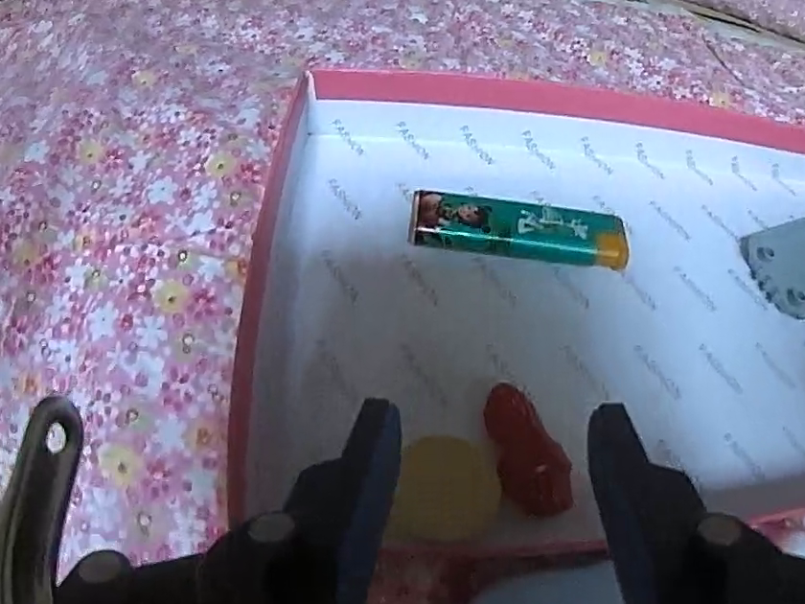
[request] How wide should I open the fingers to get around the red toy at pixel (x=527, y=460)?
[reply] The red toy at pixel (x=527, y=460): about 0.018 m.
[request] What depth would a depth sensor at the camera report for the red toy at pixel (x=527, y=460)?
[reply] Maybe 0.159 m.
